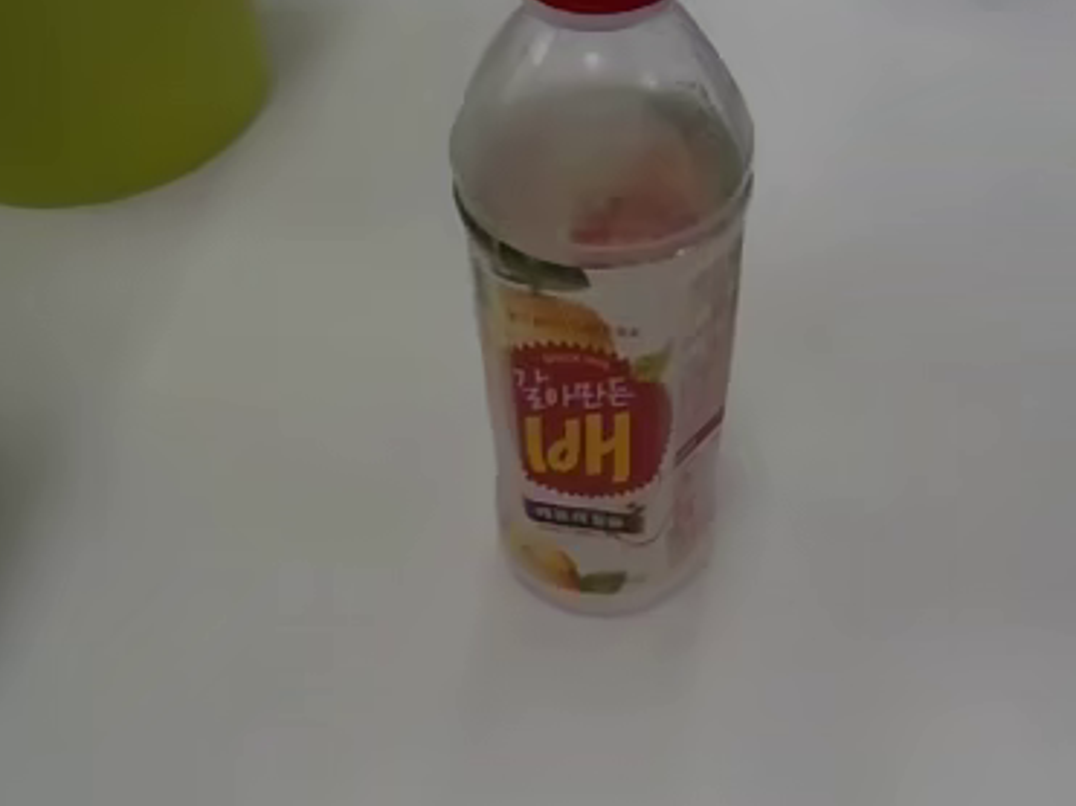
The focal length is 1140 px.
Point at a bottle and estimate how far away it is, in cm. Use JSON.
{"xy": [601, 172], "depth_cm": 23.0}
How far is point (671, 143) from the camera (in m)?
0.23
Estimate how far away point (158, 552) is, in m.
0.37
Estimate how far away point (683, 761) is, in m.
0.33
